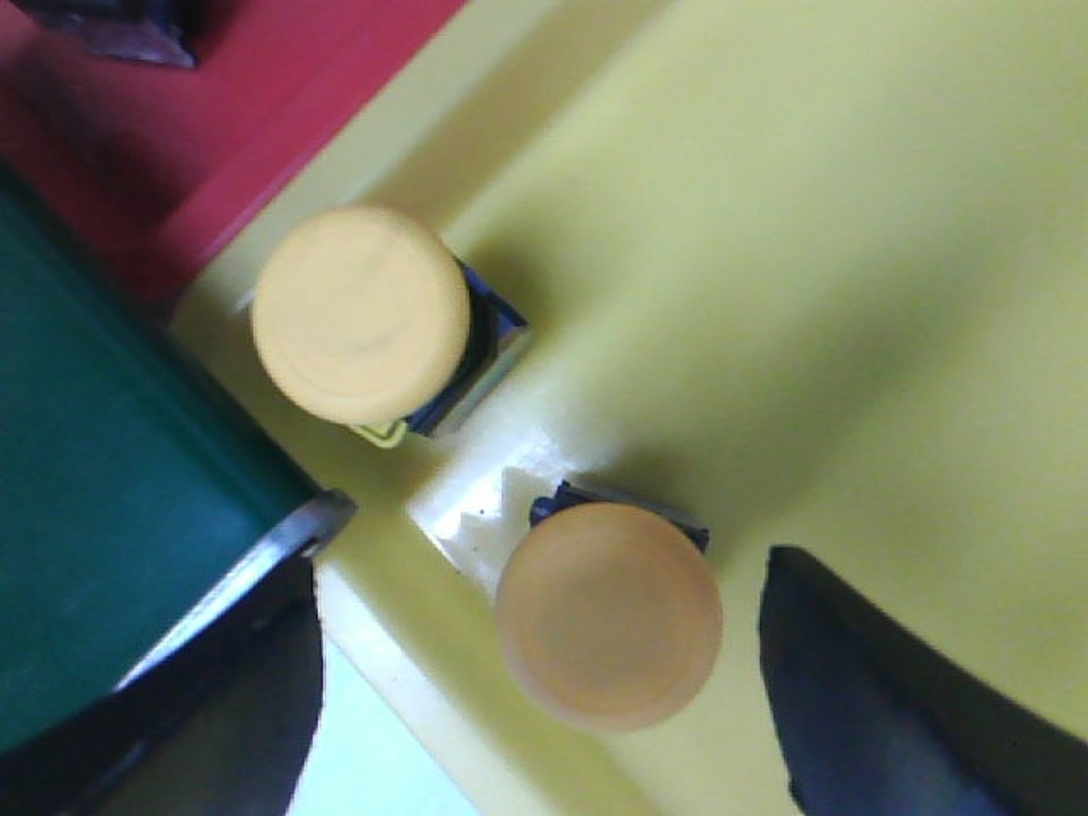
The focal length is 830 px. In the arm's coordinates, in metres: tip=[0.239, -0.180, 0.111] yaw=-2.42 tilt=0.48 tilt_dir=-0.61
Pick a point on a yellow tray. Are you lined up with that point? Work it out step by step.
Yellow tray: pixel (784, 233)
Where the gripper would land: (579, 590)
Error right in the image: about 0.048 m
Error up in the image: about 0.080 m
Image right, in the arm's axes = (cos(yaw), sin(yaw)) = (cos(-2.42), sin(-2.42)) = (-0.751, -0.661)
Image up, in the arm's axes = (-sin(yaw), cos(yaw)) = (0.661, -0.751)
Move = error right * image right + error up * image up = 0.048 * (-0.751, -0.661) + 0.080 * (0.661, -0.751) = (0.017, -0.092) m
New position = tip + move = (0.239, -0.180) + (0.017, -0.092) = (0.256, -0.272) m
Distance to move = sqrt(0.017^2 + (-0.092)^2) = 0.094 m
Lined up (within 0.02 m)? 0.094 >= 0.02, so no
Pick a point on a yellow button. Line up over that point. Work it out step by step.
Yellow button: pixel (361, 301)
Where the gripper would land: (579, 590)
Error right in the image: about -0.035 m
Error up in the image: about 0.051 m
Image right, in the arm's axes = (cos(yaw), sin(yaw)) = (cos(-2.42), sin(-2.42)) = (-0.751, -0.661)
Image up, in the arm's axes = (-sin(yaw), cos(yaw)) = (0.661, -0.751)
Move = error right * image right + error up * image up = -0.035 * (-0.751, -0.661) + 0.051 * (0.661, -0.751) = (0.060, -0.015) m
New position = tip + move = (0.239, -0.180) + (0.060, -0.015) = (0.299, -0.195) m
Distance to move = sqrt(0.060^2 + (-0.015)^2) = 0.062 m
Lined up already (within 0.02 m)? 0.062 >= 0.02, so no
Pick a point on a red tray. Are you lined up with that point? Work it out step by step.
Red tray: pixel (157, 160)
Where the gripper would land: (579, 590)
Error right in the image: about -0.118 m
Error up in the image: about 0.108 m
Image right, in the arm's axes = (cos(yaw), sin(yaw)) = (cos(-2.42), sin(-2.42)) = (-0.751, -0.661)
Image up, in the arm's axes = (-sin(yaw), cos(yaw)) = (0.661, -0.751)
Move = error right * image right + error up * image up = -0.118 * (-0.751, -0.661) + 0.108 * (0.661, -0.751) = (0.160, -0.003) m
New position = tip + move = (0.239, -0.180) + (0.160, -0.003) = (0.399, -0.183) m
Distance to move = sqrt(0.160^2 + (-0.003)^2) = 0.160 m
Lined up (within 0.02 m)? 0.160 >= 0.02, so no
